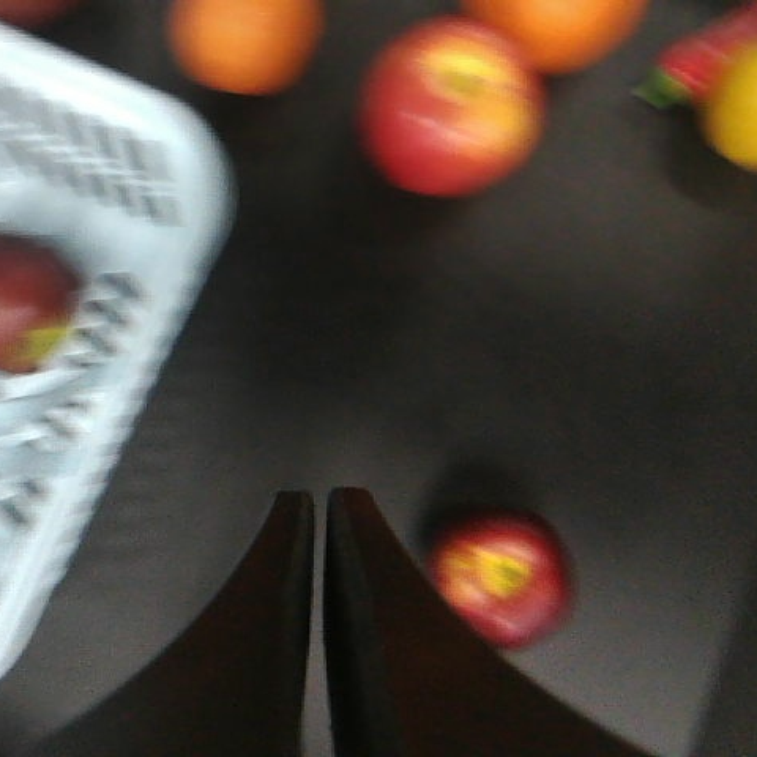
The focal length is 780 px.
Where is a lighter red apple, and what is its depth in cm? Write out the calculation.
Pixel: (448, 103)
Edge pixels: (376, 163), (521, 57)
Span in the image = √((521 - 376)² + (163 - 57)²) = 180 px
Physical span ≈ 9.1 cm
Distance from the camera = focal length × physical span / span in the image = 780 × 9.1 / 180 = 39.4 cm
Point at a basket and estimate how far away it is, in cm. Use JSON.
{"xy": [153, 175], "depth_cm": 36.5}
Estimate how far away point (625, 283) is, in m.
0.44
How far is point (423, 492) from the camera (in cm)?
41.8
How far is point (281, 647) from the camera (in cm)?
7.5
